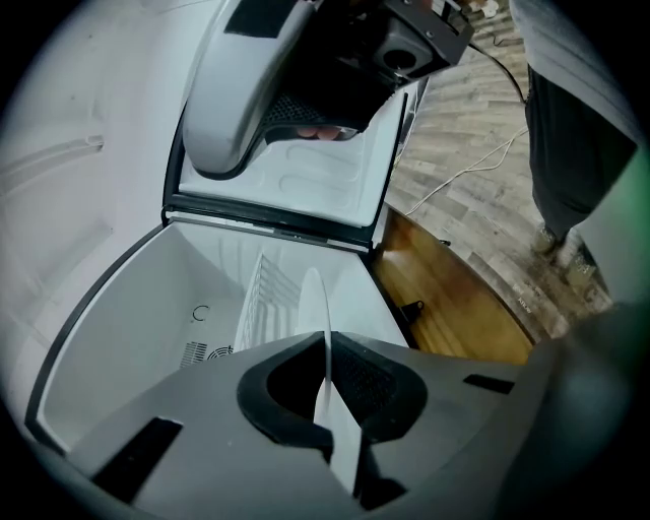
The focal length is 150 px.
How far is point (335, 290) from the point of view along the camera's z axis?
1.397ft

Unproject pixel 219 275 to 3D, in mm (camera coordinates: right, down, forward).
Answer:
(-270, 42, 346)

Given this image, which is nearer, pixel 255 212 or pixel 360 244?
pixel 255 212

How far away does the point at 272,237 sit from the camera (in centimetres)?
32.7

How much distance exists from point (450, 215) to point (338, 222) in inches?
47.53

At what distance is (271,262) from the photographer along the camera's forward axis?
35.5 centimetres

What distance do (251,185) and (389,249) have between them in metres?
0.351

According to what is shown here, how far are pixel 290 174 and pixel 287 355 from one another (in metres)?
0.321

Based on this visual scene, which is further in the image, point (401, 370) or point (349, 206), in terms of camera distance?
point (349, 206)

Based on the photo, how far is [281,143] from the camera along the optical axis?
26.4 cm

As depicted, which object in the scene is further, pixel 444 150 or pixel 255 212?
pixel 444 150

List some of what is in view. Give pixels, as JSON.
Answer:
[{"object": "plate", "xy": [316, 310]}, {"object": "open fridge", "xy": [123, 306]}]

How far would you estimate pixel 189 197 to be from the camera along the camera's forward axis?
237 mm

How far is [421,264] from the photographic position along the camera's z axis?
28.2 cm

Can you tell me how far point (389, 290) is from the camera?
35.5 cm

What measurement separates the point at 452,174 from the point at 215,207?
5.267ft

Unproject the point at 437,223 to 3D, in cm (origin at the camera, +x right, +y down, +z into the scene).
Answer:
(95.6, -30.6, 113.9)

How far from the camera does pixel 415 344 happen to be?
0.251m
